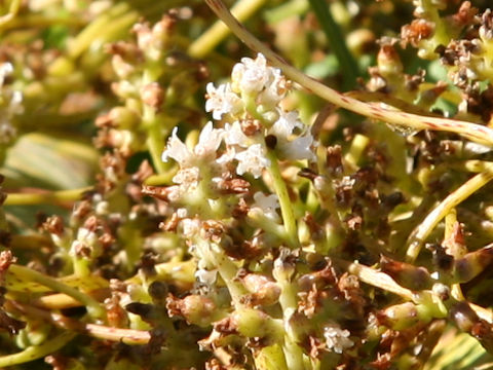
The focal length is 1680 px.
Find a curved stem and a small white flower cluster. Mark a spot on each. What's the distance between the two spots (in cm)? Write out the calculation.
Curved stem: pixel (283, 200), depth ≈ 21.1 cm
Small white flower cluster: pixel (241, 128), depth ≈ 20.7 cm
Gap in the image plane ≈ 1.0 cm
Depth gap = 21.1 - 20.7 = 0.4 cm
Distance = √(gap in the image plane² + depth gap²) = √(1.0² + 0.4²) = 1.1 cm
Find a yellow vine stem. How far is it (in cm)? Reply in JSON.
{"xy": [85, 327], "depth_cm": 23.2}
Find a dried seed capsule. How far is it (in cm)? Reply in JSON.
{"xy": [407, 273], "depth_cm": 20.7}
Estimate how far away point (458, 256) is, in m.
0.210
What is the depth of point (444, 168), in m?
0.232
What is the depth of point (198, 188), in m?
0.207
